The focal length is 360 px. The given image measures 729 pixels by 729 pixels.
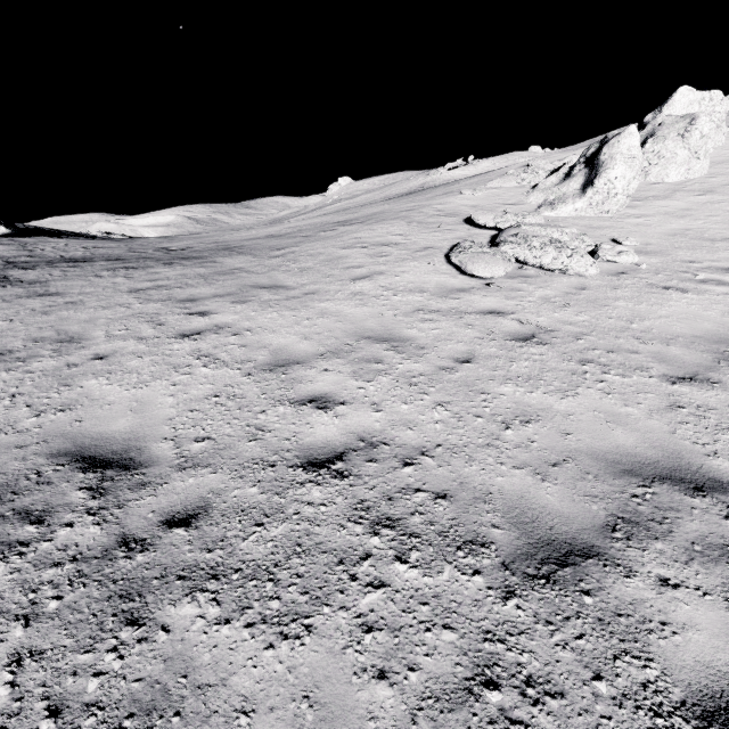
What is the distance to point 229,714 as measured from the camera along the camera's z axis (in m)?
2.03

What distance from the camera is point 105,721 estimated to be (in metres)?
2.02

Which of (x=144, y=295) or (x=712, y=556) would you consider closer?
(x=712, y=556)

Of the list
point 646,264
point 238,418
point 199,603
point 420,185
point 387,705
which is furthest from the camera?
point 420,185

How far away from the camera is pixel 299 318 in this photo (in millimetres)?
7012

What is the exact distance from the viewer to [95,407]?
4789 millimetres

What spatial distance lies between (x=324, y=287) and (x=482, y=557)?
6.84 meters

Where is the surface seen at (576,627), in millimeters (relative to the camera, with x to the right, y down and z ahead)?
(1384, 1711, 2375)

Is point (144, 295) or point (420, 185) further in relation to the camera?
point (420, 185)

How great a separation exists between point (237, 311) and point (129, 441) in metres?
3.81

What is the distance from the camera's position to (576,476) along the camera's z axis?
354 cm

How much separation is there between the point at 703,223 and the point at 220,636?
15.2 metres

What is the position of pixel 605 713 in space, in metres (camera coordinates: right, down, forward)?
(1.32, 1.91, 2.00)

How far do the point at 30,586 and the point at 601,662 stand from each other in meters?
3.96

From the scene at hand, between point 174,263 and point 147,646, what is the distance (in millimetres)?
12686

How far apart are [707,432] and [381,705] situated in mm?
4395

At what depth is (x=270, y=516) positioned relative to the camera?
3215mm

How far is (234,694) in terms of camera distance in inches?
83.0

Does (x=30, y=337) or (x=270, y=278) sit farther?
(x=270, y=278)

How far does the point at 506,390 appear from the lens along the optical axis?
15.8ft

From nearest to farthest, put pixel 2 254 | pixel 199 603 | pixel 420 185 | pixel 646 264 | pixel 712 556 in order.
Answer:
pixel 199 603 → pixel 712 556 → pixel 646 264 → pixel 2 254 → pixel 420 185

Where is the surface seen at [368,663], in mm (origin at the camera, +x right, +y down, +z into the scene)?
(24, 1825, 2225)

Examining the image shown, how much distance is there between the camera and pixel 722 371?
5.12 metres
